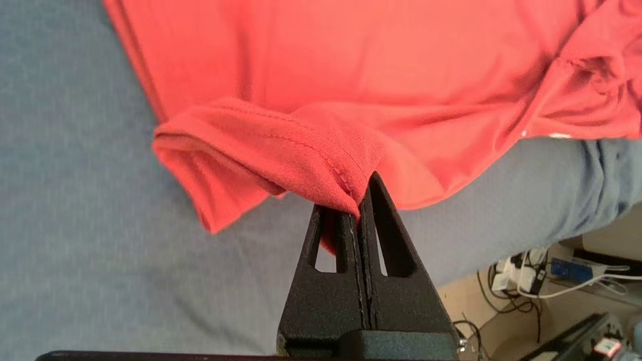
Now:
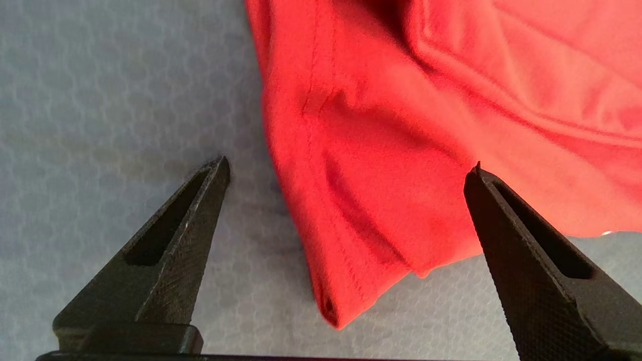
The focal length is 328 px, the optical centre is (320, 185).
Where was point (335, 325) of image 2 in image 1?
[209, 230]
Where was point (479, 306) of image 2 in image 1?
hidden
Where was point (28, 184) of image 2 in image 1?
out of view
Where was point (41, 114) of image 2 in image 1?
out of view
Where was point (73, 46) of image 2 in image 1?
out of view
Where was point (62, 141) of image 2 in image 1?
out of view
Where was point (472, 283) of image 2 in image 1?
hidden
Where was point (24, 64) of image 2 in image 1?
out of view
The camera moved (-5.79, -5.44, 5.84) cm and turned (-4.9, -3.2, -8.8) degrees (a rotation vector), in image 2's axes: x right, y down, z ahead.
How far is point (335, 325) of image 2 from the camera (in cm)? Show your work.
Match in image 1: (209, 230)
Lens distortion: small
Without the rotation = (209, 230) rotated by (4.9, 3.2, 8.8) degrees = (226, 186)
Disparity in y = 186 - 325 = -139 px
Pixels from centre = 186 - 185 = 1 px
Depth = (focal length * move down - pixels from centre * move ahead) / disparity = (328 * (-5.44) - 1 * 5.84) / (-139) = (-1784.32 - 5.84) / (-139) = -1790.16 / (-139) = 12.9 cm
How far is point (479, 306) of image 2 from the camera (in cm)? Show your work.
Match in image 1: hidden, so can't triangulate
Depth by eye: about 19.4 cm
